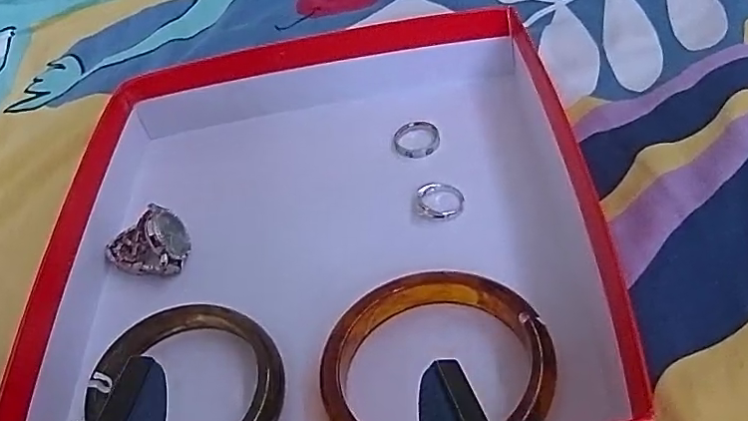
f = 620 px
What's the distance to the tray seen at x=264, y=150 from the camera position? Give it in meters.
0.300 meters
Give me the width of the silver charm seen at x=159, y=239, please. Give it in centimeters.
3.2 centimeters
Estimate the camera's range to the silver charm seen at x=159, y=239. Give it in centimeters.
25.4 centimeters
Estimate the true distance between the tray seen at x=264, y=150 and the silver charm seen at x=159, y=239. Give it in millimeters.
76 millimeters
